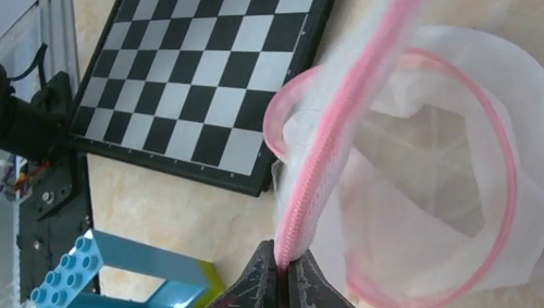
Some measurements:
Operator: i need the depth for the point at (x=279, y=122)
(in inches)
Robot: 14.2 in
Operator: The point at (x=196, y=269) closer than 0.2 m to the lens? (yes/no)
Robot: no
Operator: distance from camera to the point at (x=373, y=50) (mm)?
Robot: 121 mm
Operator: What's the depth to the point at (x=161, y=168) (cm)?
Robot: 43.1 cm
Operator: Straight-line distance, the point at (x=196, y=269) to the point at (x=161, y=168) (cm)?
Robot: 11.3 cm
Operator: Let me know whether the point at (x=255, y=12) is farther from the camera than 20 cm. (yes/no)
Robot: yes
